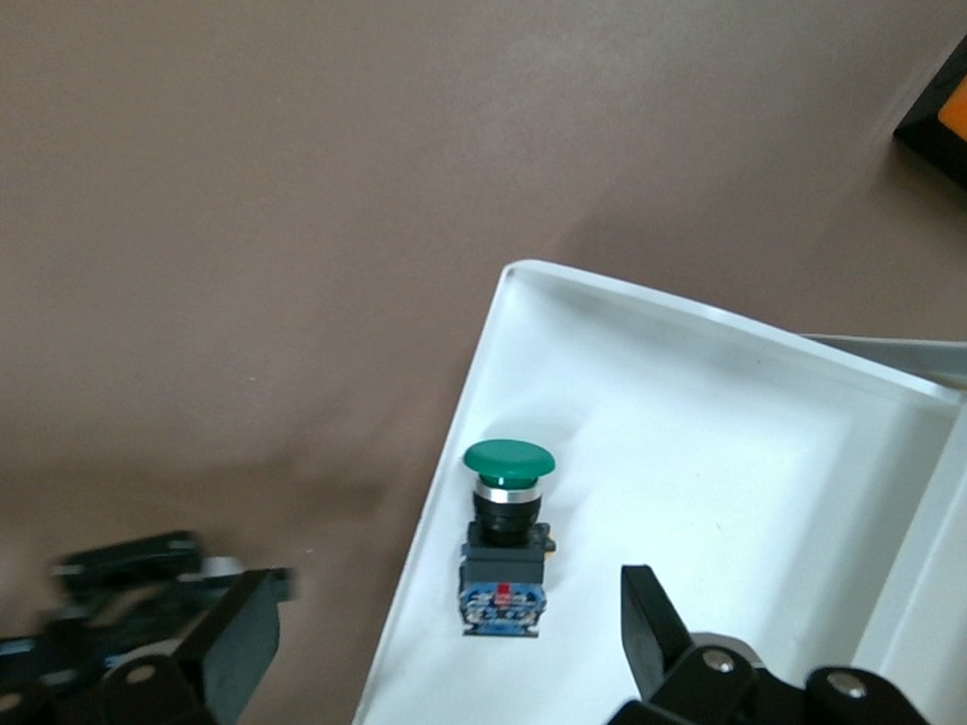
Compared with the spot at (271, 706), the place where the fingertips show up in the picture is higher.
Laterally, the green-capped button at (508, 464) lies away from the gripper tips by 2.0 centimeters right.
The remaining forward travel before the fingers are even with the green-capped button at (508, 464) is 6.7 centimeters.
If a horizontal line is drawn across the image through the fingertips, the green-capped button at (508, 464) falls above it.
